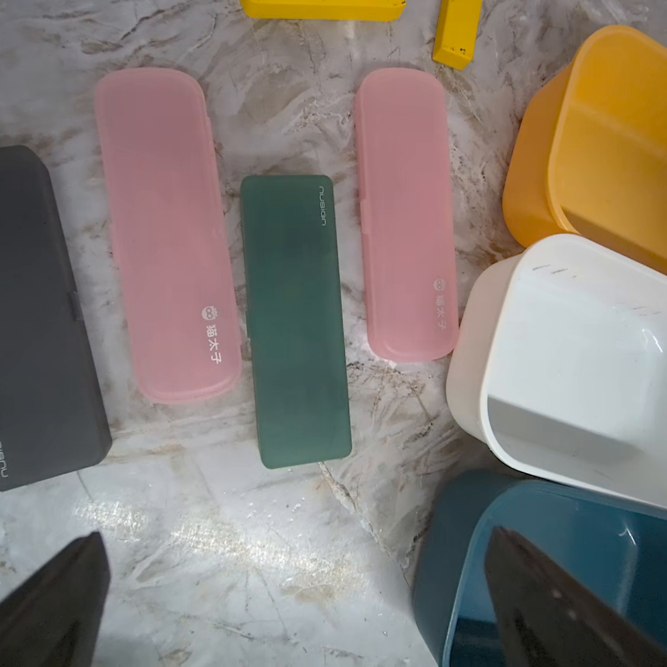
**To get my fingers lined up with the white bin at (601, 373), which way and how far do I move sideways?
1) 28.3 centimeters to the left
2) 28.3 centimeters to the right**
2

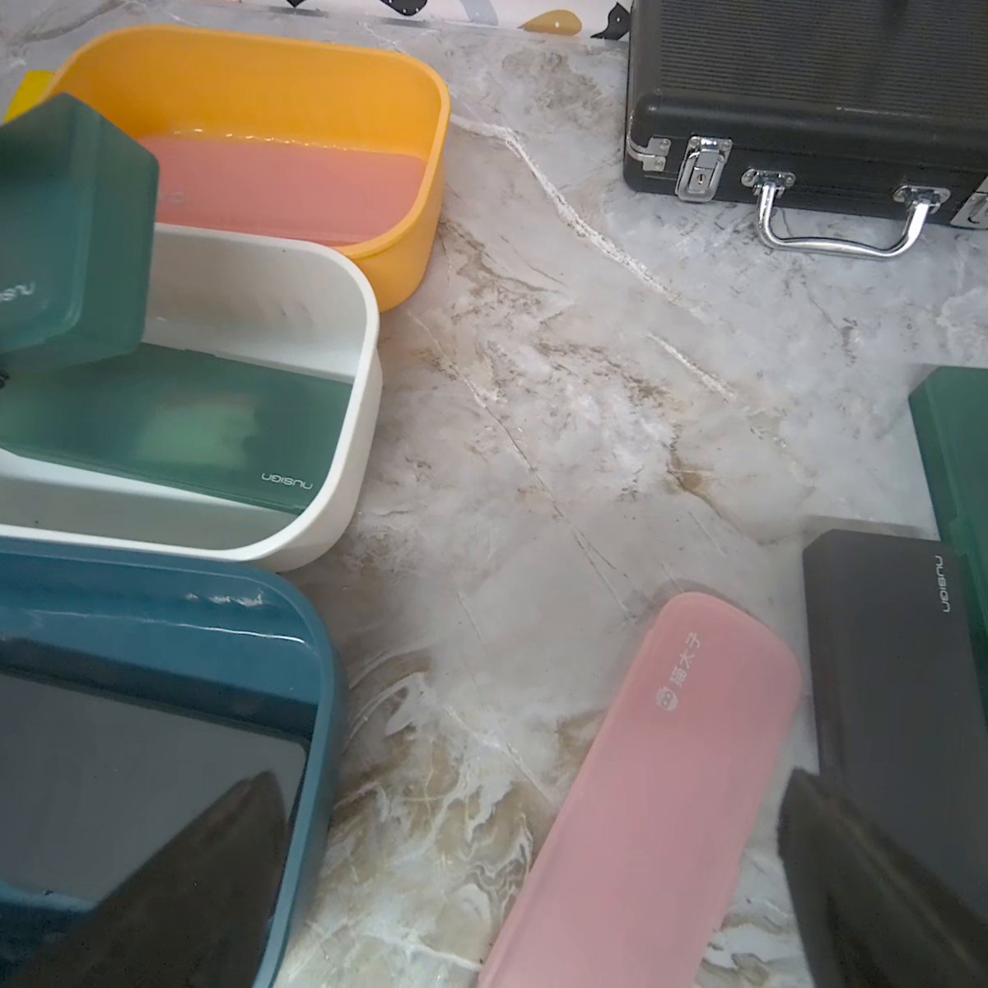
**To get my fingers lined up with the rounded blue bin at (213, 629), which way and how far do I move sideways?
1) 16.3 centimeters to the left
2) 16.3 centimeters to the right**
1

